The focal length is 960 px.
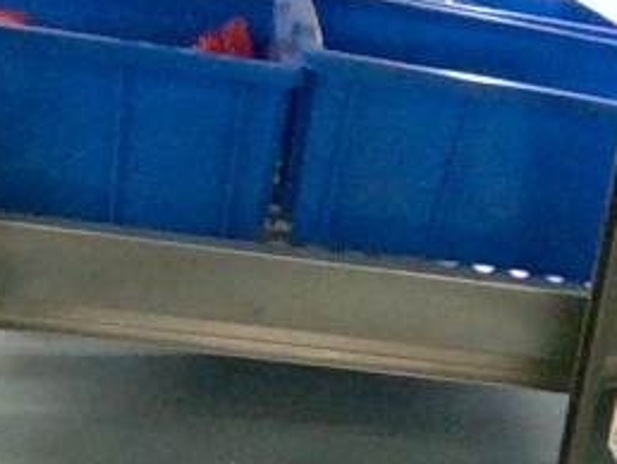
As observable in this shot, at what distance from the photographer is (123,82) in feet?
2.662

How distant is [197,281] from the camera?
837 mm

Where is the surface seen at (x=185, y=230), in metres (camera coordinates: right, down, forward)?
(-0.112, 0.000, 0.877)

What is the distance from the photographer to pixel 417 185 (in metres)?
0.875

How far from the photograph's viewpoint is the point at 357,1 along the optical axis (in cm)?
113.9

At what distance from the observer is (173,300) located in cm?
84.4

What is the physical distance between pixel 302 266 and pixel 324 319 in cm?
5.7

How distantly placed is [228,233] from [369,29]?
382 mm

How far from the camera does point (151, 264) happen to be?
32.56 inches

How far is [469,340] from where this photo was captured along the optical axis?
88.2 cm

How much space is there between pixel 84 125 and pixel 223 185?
12.9cm

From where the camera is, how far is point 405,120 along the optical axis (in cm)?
84.6

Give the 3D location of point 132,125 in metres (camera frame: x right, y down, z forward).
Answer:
(-0.149, -0.088, 0.828)

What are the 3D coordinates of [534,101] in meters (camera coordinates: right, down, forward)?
(0.191, -0.108, 0.847)

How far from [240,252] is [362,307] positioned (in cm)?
12.1

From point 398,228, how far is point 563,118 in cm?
17.0

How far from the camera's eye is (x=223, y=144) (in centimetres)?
84.2
